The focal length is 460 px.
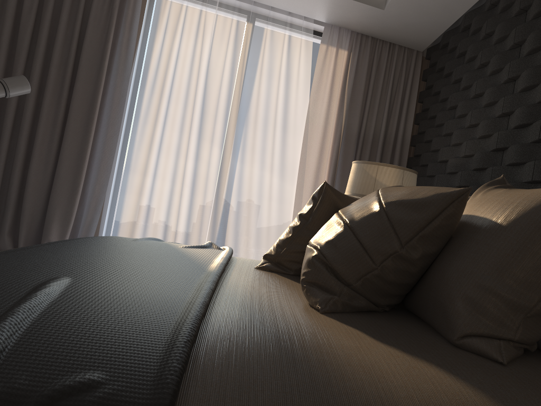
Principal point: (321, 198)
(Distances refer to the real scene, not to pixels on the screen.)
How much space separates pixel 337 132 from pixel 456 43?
1.19m

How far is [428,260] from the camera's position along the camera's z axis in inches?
51.8

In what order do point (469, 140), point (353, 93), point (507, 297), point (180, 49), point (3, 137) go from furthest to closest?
point (353, 93)
point (180, 49)
point (3, 137)
point (469, 140)
point (507, 297)

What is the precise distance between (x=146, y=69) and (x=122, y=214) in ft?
3.80

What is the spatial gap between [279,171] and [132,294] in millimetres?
3063

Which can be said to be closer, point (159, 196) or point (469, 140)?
point (469, 140)

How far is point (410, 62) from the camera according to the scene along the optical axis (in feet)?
14.2

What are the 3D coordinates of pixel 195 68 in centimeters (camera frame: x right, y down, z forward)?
(-101, -104, 373)

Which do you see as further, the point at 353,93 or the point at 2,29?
the point at 353,93

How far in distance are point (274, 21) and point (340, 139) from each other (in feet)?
3.74

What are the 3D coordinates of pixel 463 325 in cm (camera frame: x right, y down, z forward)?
(33, 30, 109)

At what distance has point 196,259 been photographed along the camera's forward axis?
5.41 ft

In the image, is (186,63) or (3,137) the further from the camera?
(186,63)

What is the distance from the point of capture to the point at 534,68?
234cm

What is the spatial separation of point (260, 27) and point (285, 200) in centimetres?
147

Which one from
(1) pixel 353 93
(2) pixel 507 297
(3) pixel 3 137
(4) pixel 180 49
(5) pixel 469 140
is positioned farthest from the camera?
(1) pixel 353 93

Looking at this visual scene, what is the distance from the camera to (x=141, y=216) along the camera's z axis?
3732 millimetres

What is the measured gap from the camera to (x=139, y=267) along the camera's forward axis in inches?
51.6

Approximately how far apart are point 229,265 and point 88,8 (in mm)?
2817

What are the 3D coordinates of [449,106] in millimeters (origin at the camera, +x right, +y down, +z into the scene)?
(936, -672, 3404)

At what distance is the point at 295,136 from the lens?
4024 mm

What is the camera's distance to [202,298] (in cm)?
101

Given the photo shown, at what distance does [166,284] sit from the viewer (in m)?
1.15
